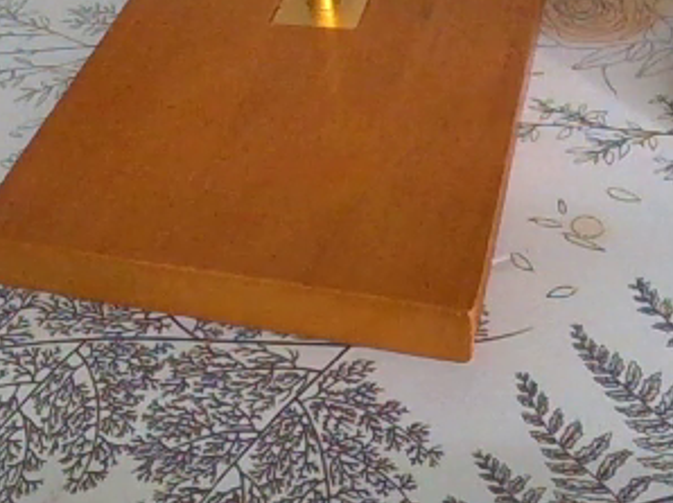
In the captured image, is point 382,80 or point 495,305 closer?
point 495,305

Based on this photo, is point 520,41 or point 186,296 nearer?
point 186,296

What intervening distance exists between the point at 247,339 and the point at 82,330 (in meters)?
0.041

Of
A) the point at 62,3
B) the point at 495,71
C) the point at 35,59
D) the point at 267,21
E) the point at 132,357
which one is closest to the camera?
the point at 132,357

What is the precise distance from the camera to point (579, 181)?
0.226 m

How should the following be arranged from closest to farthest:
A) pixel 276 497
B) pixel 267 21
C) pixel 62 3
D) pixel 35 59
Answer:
pixel 276 497 → pixel 267 21 → pixel 35 59 → pixel 62 3

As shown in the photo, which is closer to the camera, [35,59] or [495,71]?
[495,71]

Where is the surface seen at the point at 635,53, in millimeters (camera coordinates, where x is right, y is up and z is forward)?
(85, 56, 259)

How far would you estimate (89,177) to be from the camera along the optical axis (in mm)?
217

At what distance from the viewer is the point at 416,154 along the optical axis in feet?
0.692

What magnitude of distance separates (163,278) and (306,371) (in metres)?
0.039

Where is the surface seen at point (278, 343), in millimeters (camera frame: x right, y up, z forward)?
(-13, -21, 199)

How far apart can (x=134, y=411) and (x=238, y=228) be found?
47mm

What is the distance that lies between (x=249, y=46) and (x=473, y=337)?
110 mm

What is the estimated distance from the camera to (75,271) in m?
0.206

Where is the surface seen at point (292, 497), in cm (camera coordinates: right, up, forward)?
(-0.9, -4.9, 17.3)

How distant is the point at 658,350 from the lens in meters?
0.190

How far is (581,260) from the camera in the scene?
8.21 inches

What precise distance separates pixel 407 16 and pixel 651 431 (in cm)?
13.1

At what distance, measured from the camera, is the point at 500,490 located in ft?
0.560

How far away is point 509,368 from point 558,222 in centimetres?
4.6

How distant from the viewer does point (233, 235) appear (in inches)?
7.84

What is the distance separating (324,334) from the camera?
0.645 ft
